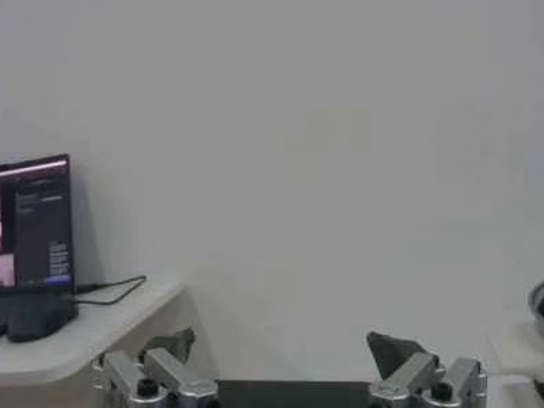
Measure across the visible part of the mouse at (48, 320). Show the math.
Real size ≈ 9.6 cm
Edge pixels: (7, 330), (78, 313)
Apparent size = √((78 − 7)² + (330 − 313)²) = 73 px
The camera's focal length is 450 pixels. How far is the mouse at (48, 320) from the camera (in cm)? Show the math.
Depth = focal length × real size / apparent size = 450 × 9.6 / 73 = 59.2 cm
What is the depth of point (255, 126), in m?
0.75
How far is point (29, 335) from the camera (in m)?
0.57
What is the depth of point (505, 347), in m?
0.38
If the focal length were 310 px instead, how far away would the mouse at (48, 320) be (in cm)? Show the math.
Depth = focal length × real size / apparent size = 310 × 9.6 / 73 = 40.8 cm
